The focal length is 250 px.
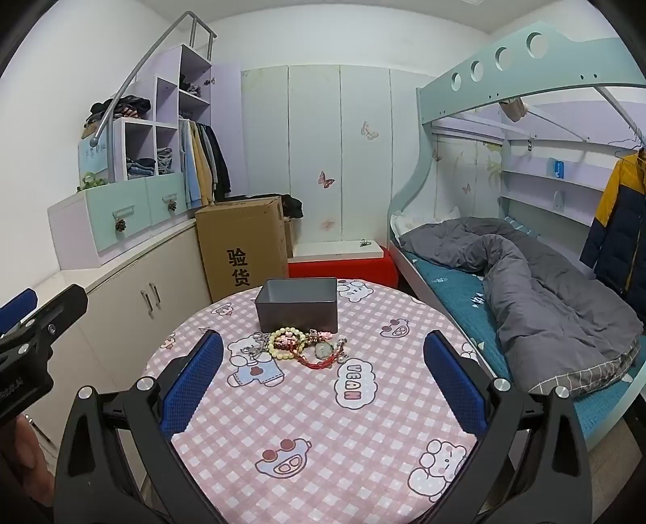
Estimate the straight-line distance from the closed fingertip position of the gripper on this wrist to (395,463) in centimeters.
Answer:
21.0

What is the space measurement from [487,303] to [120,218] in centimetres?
161.8

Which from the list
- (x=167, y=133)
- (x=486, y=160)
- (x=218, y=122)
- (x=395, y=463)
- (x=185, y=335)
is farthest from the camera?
(x=486, y=160)

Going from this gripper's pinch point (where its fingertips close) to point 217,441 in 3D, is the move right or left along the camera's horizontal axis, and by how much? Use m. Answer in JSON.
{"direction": "left", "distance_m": 0.130}

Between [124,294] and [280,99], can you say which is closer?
[124,294]

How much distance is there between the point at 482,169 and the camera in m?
1.767

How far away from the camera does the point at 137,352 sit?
69.4 centimetres

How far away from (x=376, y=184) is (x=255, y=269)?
114.6 centimetres

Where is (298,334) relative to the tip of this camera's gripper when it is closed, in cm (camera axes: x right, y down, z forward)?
(-4.1, 8.6, 28.3)

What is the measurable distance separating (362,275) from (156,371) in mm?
1517

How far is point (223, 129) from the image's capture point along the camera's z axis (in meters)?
1.574

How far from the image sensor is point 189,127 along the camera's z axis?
3.866 ft

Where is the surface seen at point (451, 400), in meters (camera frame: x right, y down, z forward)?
(0.048, 0.051, 0.073)

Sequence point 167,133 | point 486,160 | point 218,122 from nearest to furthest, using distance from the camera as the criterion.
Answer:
point 167,133 < point 218,122 < point 486,160

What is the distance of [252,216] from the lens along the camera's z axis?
47.55 inches

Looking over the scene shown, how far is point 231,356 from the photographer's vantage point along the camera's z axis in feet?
1.255

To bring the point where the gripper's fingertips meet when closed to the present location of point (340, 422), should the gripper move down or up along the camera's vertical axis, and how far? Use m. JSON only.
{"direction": "down", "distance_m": 0.161}

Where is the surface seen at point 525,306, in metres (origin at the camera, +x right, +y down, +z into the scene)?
(0.674, 0.148, 0.613)

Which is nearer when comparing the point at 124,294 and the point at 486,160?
the point at 124,294

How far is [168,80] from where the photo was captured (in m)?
0.909

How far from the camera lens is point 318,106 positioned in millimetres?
1621

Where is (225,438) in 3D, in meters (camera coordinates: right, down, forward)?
(-0.119, 0.216, 0.233)

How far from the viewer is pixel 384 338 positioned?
0.409m

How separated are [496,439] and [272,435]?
28.2cm

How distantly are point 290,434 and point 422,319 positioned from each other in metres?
0.325

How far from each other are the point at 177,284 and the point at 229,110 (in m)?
1.334

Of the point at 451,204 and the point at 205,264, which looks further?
the point at 451,204
